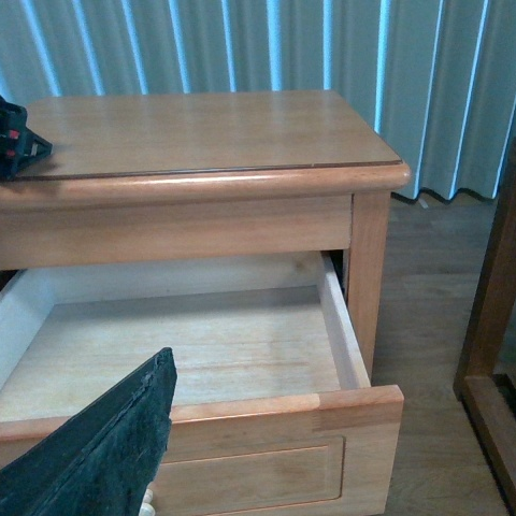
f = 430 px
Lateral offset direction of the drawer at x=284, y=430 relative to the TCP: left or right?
The drawer is positioned to the gripper's left.
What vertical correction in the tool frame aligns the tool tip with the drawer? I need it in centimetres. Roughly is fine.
On the wrist cam picture, the drawer is away from where the fingers aim, vertically, by 16 cm down.
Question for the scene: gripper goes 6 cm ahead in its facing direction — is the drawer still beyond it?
yes
